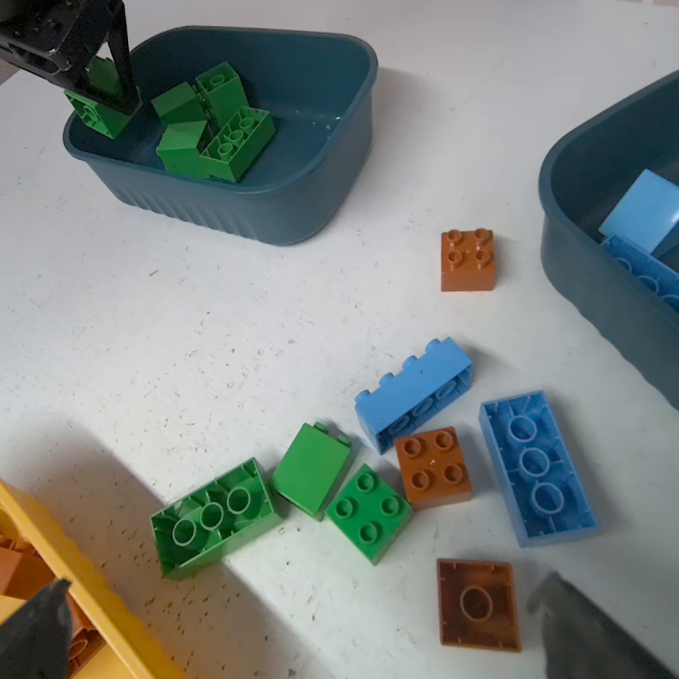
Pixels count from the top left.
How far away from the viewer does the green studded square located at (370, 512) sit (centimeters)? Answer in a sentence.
In camera coordinates, the green studded square located at (370, 512) has a depth of 23.5 centimeters.
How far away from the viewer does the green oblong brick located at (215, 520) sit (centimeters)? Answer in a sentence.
In camera coordinates, the green oblong brick located at (215, 520) has a depth of 25.8 centimeters.
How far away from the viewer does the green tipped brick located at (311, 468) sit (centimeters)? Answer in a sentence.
In camera coordinates, the green tipped brick located at (311, 468) has a depth of 25.6 centimeters.
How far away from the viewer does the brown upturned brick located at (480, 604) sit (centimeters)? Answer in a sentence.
In camera coordinates, the brown upturned brick located at (480, 604) has a depth of 20.8 centimeters.
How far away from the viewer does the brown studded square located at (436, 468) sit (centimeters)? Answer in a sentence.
In camera coordinates, the brown studded square located at (436, 468) has a depth of 23.8 centimeters.
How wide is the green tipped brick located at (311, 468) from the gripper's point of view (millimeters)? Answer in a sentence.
To grasp the green tipped brick located at (311, 468), the gripper must open about 33 millimeters.
